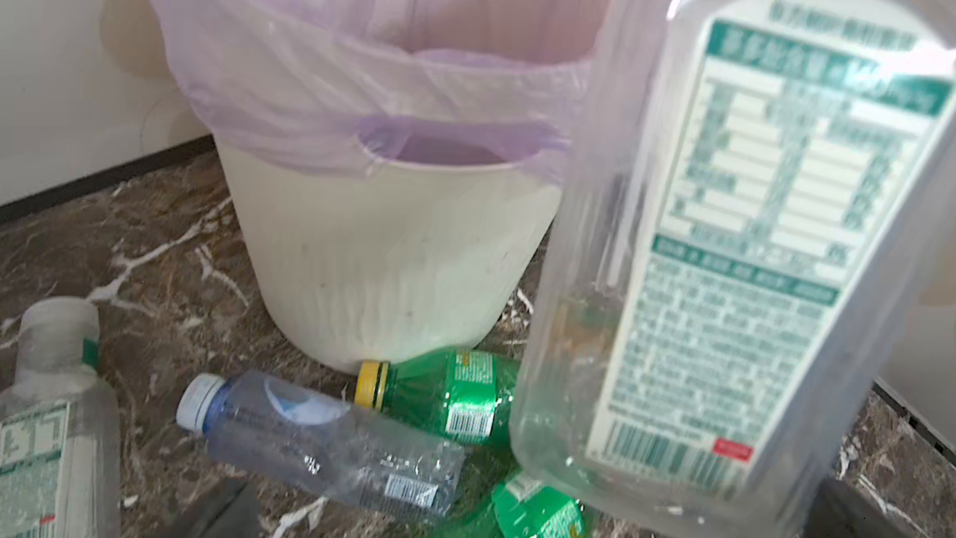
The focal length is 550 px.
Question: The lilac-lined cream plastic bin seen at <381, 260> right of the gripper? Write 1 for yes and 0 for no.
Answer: 0

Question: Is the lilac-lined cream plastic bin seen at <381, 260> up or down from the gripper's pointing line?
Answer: down

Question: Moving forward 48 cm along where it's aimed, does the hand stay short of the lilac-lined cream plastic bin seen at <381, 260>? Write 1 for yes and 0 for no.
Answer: 0

